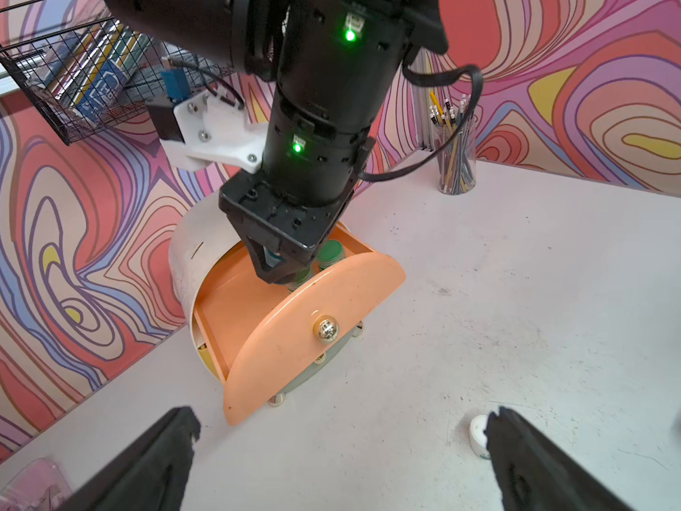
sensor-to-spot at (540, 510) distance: 8.0 centimetres
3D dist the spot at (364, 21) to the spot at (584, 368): 44.9 centimetres
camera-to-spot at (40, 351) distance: 54.3 centimetres
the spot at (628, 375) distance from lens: 37.4 centimetres
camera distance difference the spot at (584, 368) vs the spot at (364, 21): 26.6 centimetres
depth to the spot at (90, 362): 59.7 centimetres
